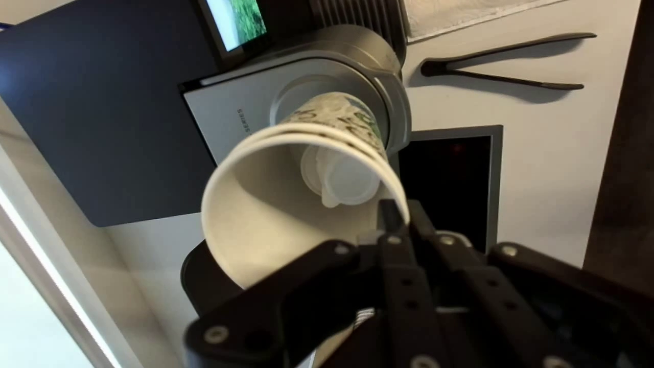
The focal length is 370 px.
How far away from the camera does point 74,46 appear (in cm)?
30.7

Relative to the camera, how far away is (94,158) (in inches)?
14.29

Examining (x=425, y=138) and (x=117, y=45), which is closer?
(x=117, y=45)

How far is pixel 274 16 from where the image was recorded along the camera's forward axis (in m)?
0.408

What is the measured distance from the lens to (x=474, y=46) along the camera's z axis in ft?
1.781

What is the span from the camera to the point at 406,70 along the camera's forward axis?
576mm

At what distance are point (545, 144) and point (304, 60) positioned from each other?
48.3cm

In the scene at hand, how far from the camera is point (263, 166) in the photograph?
20.0 centimetres

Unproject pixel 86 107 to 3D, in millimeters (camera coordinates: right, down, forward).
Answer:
(-218, -70, 335)

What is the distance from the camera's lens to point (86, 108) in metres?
0.336

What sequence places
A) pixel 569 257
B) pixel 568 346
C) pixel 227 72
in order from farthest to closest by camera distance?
pixel 569 257 → pixel 227 72 → pixel 568 346

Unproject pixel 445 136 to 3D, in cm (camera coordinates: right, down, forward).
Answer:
(19.0, -8.0, 61.9)

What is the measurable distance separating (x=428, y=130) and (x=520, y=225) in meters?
0.251

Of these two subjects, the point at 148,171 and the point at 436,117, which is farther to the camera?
the point at 436,117

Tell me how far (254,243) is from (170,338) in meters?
1.052

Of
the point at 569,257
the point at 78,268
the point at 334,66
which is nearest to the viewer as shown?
the point at 334,66

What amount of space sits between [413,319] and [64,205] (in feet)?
2.925

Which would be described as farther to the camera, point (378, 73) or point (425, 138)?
point (425, 138)

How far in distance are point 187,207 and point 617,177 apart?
1707 mm

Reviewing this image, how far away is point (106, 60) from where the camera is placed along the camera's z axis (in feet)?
1.014

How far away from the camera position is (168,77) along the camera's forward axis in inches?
12.16

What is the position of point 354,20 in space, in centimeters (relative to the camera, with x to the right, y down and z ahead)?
(3.4, -23.3, 53.1)

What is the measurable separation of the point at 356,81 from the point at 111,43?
20.0 cm
